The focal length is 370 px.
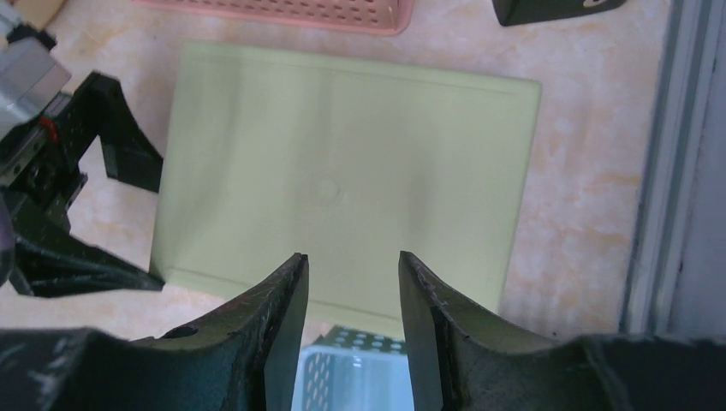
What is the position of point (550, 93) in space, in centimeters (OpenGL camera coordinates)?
(16.3, 9.9, -31.9)

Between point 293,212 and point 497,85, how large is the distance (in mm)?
163

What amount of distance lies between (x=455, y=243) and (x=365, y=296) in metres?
0.07

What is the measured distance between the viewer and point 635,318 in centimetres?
31.1

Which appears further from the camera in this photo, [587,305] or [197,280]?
[587,305]

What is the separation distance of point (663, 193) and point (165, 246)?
40.8 centimetres

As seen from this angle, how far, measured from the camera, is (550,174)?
0.32 metres

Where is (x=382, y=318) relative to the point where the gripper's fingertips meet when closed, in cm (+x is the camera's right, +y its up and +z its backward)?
(1.7, -5.5, -10.6)

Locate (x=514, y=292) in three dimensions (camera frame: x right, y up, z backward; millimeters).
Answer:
(134, -75, -327)

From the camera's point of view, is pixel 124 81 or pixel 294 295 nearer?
pixel 294 295

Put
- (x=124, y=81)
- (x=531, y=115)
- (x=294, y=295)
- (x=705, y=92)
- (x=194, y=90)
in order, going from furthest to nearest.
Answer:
(x=124, y=81) → (x=705, y=92) → (x=194, y=90) → (x=531, y=115) → (x=294, y=295)

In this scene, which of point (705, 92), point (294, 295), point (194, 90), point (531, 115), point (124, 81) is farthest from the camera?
point (124, 81)

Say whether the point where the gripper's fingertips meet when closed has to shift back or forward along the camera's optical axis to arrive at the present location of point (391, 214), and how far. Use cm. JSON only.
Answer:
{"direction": "forward", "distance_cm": 10.4}

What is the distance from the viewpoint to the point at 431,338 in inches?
3.24

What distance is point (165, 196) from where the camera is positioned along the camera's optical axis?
286mm

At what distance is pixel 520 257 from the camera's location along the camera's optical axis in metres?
0.33

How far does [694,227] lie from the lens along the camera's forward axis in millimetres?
303

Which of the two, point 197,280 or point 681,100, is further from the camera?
point 681,100

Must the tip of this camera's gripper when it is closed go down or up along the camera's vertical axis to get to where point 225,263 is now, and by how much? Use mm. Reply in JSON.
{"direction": "down", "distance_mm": 21}

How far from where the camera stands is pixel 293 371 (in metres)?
0.11

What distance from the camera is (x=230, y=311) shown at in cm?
8.8

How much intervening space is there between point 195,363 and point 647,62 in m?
0.39

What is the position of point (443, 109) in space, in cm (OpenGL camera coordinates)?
(5.3, 6.6, -24.7)

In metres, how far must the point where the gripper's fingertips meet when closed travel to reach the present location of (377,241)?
0.11

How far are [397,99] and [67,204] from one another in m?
0.26

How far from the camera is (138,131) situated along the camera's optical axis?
0.29 meters

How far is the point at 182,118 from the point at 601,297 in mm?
374
